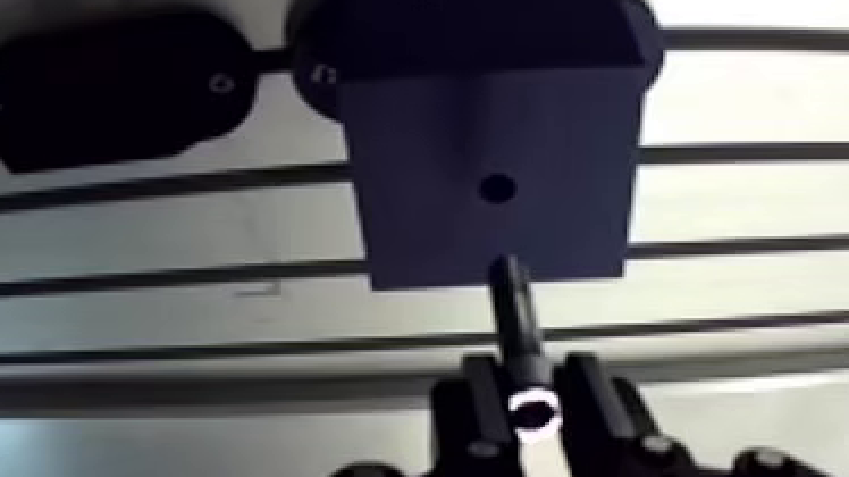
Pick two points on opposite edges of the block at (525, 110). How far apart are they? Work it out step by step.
Actual span ≈ 7.5 cm
Edge pixels: (336, 121), (642, 104)
Span in the image = sqrt((642 - 336)^2 + (121 - 104)^2) = 306 px
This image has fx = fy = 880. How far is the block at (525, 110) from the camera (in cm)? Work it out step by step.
Distance = focal length * actual span / span in the image = 880 * 7.5 / 306 = 21.6 cm
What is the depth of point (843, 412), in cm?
40.4
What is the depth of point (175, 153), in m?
0.281
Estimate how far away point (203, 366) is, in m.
0.406
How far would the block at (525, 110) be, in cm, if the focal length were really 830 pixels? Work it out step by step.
Distance = focal length * actual span / span in the image = 830 * 7.5 / 306 = 20.3 cm
